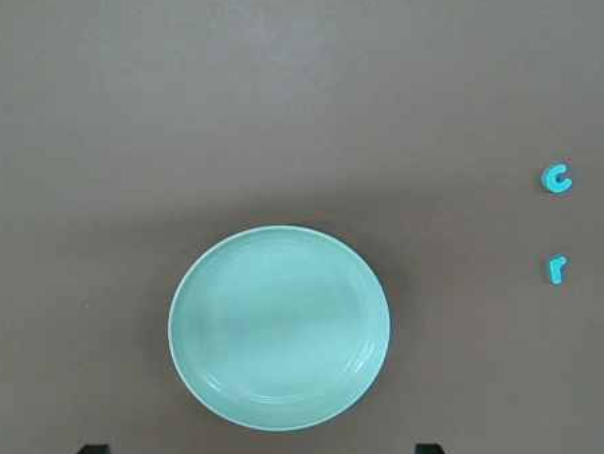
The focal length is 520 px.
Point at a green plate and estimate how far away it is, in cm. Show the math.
Position in the image: (279, 327)
Edges: (168, 328), (388, 328)
Size in the image = 388 - 168 = 220 px
Actual size ≈ 19.6 cm
Distance = focal length * actual size / size in the image = 520 * 19.6 / 220 = 46.3 cm
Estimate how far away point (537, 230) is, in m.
0.481
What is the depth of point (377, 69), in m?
0.433
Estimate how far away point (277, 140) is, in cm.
44.3
